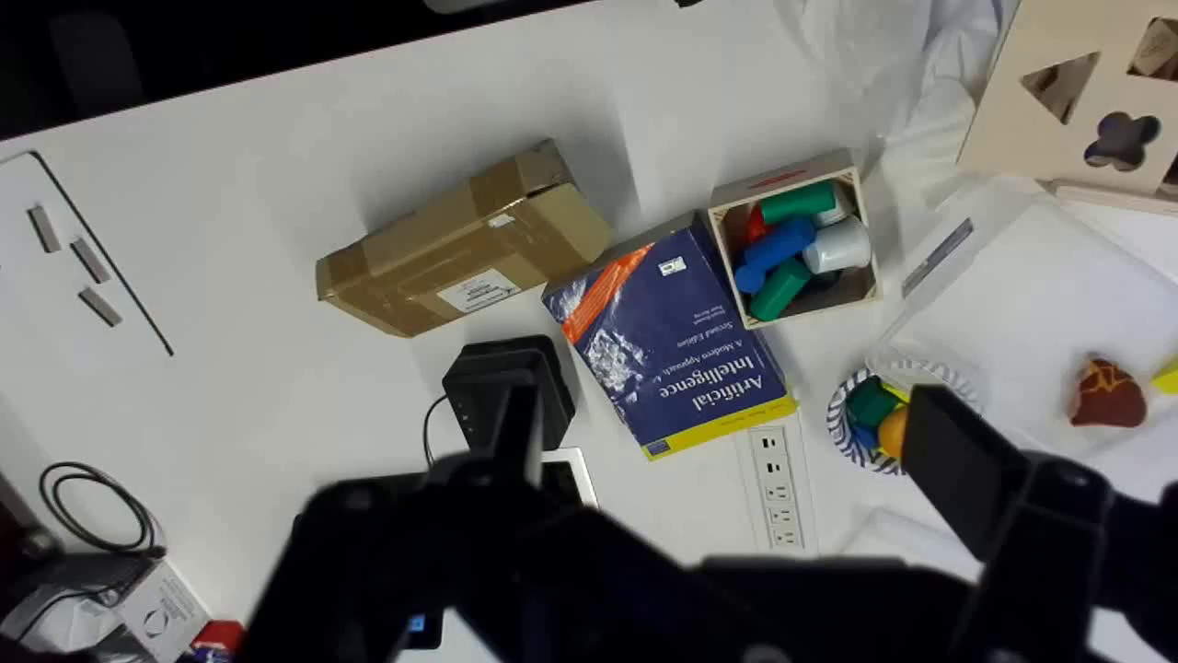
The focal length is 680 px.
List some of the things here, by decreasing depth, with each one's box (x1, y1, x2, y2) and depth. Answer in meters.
small whiteboard: [0, 153, 171, 374]; 0.829 m
white power strip: [737, 415, 818, 556]; 0.799 m
striped round basket: [826, 358, 979, 475]; 0.702 m
blue plastic block: [851, 425, 879, 451]; 0.686 m
clear plastic container: [867, 181, 1178, 459]; 0.648 m
blue textbook: [542, 215, 797, 459]; 0.647 m
brown toy food: [1070, 357, 1147, 428]; 0.640 m
brown cardboard box: [705, 149, 881, 330]; 0.625 m
green cylinder block: [750, 258, 813, 321]; 0.589 m
brown cardboard box: [317, 141, 612, 337]; 0.571 m
brown cardboard box: [959, 0, 1178, 215]; 0.464 m

